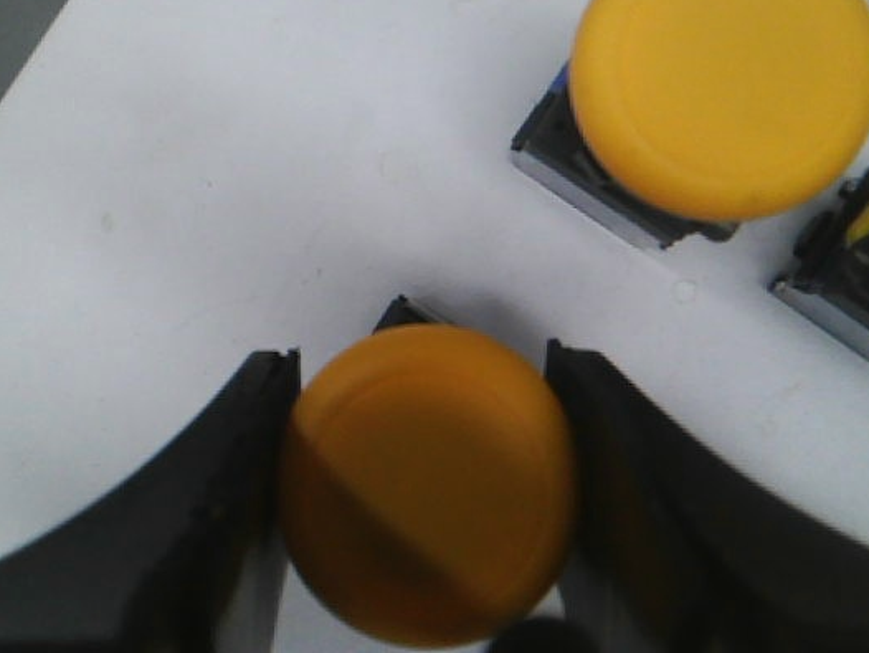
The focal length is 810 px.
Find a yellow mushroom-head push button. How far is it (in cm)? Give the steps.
Pixel: (427, 506)
Edge pixels: (280, 485), (575, 485)
Span in the image = 575 − 280 = 295 px
Actual span ≈ 3.6 cm
Depth = focal length × actual span ÷ span in the image = 810 × 3.6 ÷ 295 = 9.9 cm
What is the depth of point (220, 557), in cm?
7.9
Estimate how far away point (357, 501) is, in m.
0.098
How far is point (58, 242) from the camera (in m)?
0.180
